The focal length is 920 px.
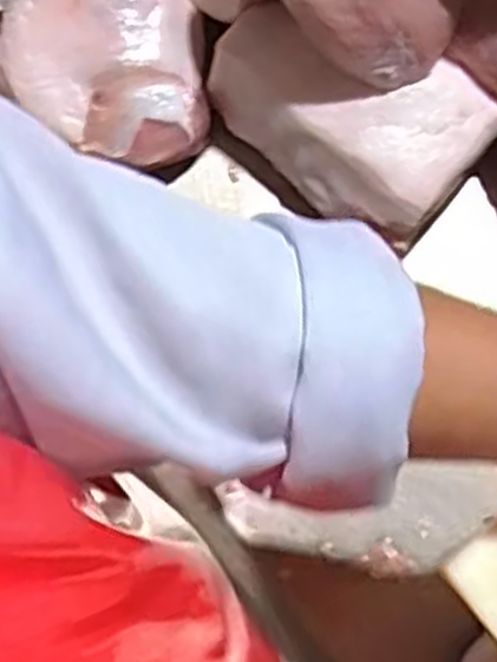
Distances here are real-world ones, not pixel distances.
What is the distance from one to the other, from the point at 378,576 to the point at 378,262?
0.304 metres

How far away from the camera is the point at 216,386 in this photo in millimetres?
329

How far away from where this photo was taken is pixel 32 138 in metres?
0.302

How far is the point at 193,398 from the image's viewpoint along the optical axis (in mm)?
331

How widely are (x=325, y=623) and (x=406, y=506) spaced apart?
84 millimetres

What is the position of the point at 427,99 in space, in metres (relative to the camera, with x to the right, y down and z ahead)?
(0.116, -0.149, 0.576)

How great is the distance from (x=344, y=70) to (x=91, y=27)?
173mm

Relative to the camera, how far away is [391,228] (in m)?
0.585

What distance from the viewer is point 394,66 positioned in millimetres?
558

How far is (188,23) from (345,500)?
1.296ft

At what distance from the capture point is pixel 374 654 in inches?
23.30

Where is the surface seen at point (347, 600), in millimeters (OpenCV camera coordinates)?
(62, 160, 596)

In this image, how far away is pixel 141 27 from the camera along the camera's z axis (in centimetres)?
60.3

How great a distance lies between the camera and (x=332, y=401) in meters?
0.327

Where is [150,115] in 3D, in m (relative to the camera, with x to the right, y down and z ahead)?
(-0.065, -0.144, 0.605)

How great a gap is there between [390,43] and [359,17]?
2.9cm

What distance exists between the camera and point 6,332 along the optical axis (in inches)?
10.34
